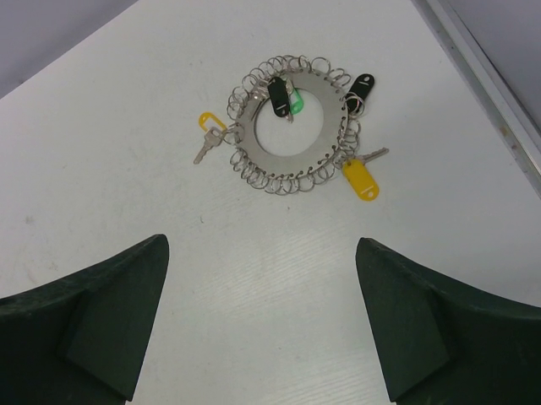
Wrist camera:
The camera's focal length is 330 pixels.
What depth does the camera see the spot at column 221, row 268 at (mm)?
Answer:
about 390 millimetres
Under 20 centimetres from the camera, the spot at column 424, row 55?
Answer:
no
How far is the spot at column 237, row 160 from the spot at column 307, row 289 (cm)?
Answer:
about 17.4 centimetres
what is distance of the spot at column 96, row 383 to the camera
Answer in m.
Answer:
about 0.085 metres
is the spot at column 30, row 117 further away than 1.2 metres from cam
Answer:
no
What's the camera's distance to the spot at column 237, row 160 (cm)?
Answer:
about 41.0 centimetres
